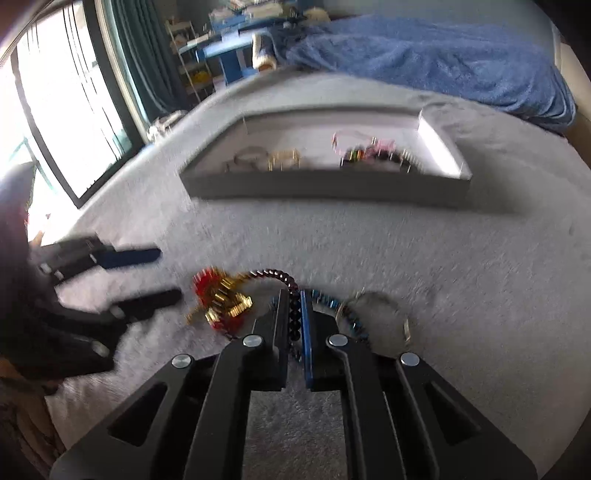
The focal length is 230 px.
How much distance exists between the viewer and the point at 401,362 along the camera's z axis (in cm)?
6.3

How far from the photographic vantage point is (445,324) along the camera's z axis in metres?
0.112

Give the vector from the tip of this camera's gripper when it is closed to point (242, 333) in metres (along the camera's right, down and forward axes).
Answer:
(-0.033, 0.022, 0.007)

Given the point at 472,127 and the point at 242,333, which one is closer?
the point at 242,333

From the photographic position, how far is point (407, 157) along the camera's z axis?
0.695 ft

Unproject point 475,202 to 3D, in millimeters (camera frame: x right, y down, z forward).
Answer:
(184, -41, 172)

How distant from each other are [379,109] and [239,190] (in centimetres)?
24.2

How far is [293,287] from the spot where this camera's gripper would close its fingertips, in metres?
0.011

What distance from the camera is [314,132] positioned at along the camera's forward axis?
1.010 feet

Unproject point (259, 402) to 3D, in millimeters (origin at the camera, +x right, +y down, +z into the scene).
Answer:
(-18, 90, 103)

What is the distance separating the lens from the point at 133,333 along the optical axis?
0.461ft

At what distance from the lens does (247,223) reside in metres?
0.200

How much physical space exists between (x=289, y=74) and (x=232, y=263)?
833 millimetres

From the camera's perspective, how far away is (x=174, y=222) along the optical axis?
22.3cm

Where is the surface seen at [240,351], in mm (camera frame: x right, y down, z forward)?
(-18, 38, 72)

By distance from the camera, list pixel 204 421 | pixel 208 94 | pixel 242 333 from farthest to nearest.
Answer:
pixel 208 94
pixel 242 333
pixel 204 421

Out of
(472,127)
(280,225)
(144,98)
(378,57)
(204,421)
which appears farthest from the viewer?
(144,98)

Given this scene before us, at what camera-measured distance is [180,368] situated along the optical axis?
0.061 metres

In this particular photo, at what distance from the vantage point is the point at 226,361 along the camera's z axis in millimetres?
66

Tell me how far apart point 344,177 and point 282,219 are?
64 millimetres

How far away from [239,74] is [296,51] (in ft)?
3.755

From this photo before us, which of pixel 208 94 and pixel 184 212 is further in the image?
pixel 208 94

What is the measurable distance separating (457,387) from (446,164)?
8.57 inches

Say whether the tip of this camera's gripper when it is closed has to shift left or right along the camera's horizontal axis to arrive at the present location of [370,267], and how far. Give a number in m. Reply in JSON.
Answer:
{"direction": "right", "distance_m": 0.053}

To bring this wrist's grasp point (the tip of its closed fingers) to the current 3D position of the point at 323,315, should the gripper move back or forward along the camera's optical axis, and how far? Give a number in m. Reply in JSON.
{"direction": "back", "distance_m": 0.030}

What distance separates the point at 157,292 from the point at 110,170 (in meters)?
2.093

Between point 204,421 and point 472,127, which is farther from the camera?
point 472,127
